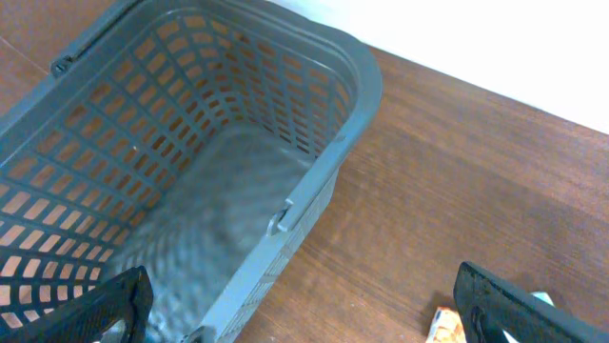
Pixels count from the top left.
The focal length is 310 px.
**Question:** Give the straight-line distance between the gray basket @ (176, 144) and the tool tip. Tell me briefly.
**Answer:** Around 43.5cm, I'd say.

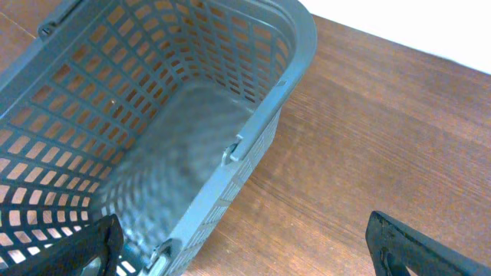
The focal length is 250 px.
**Question:** Give the straight-line distance between the gray basket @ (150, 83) and the tool tip. Tell me briefly.
**Answer:** Around 42.9cm, I'd say.

